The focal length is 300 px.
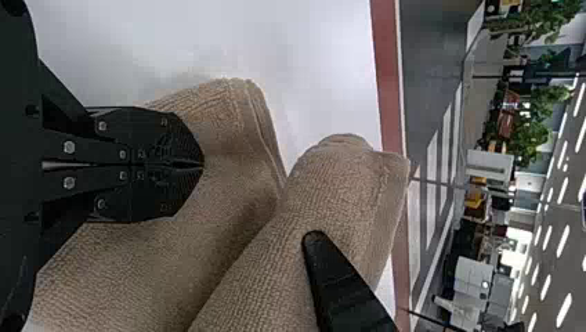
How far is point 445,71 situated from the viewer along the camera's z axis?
363.2 centimetres

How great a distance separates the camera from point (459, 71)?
13.732 ft
